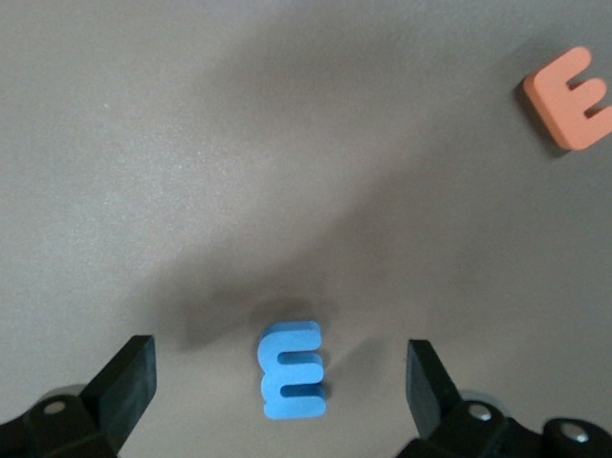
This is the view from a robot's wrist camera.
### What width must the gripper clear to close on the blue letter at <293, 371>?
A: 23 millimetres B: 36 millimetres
A

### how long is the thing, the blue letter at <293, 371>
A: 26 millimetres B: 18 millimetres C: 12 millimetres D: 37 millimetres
D

